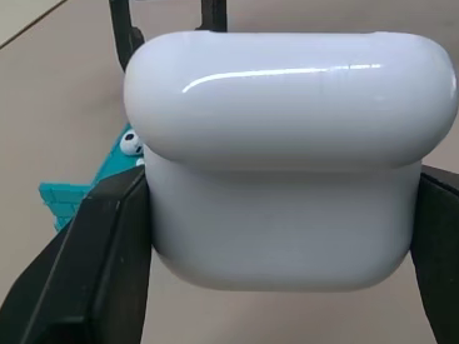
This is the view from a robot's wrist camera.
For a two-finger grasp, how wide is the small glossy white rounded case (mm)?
46 mm wide.

